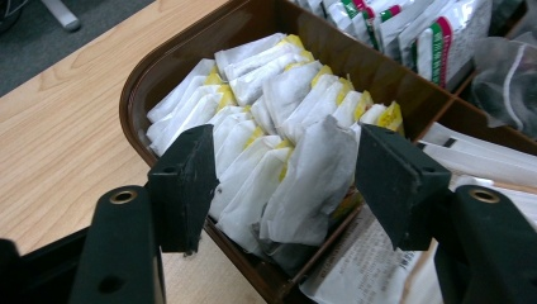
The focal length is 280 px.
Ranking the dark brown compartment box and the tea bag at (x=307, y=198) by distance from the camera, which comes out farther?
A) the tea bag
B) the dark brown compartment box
B) the dark brown compartment box

